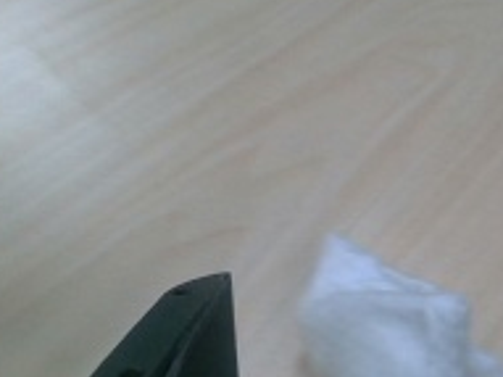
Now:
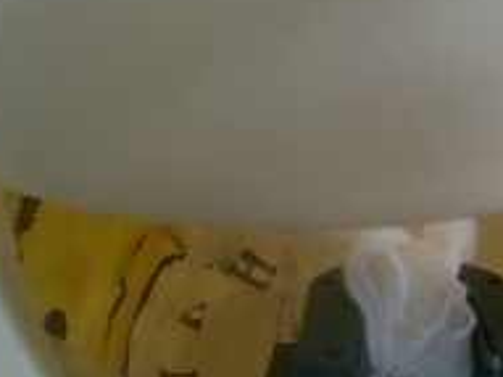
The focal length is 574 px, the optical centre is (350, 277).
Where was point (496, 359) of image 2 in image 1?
on the gripper
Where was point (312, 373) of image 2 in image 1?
on the gripper
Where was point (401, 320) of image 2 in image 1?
moved
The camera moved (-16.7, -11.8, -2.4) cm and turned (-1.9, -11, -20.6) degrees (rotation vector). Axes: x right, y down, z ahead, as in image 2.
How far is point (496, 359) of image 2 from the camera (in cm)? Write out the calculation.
Same point in image 1: it moves with the camera, so can't triangulate
Depth ≈ 7.7 cm
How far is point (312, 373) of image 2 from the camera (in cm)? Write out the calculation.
Same point in image 1: it moves with the camera, so can't triangulate
Depth ≈ 7.6 cm
